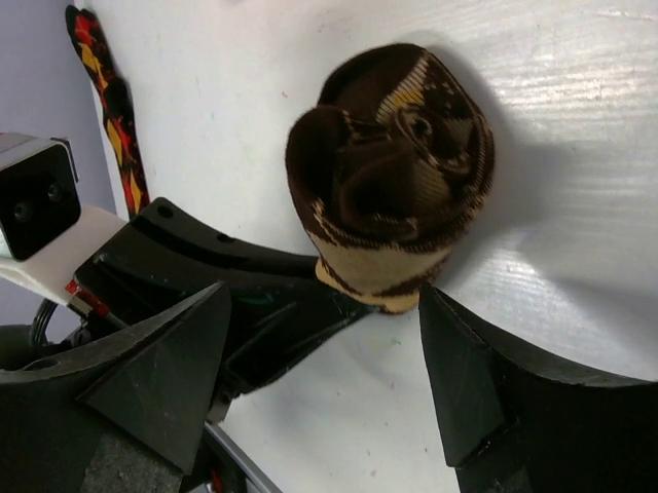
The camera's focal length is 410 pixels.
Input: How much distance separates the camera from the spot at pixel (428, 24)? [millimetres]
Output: 168 millimetres.
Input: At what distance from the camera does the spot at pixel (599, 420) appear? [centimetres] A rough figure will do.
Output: 5 centimetres.
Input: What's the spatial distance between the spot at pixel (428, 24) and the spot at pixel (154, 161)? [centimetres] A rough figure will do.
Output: 38 centimetres.
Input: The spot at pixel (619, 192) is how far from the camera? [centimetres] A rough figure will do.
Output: 13 centimetres.
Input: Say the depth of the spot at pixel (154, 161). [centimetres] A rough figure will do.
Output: 46 centimetres.
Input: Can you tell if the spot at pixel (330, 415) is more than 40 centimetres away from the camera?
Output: No.
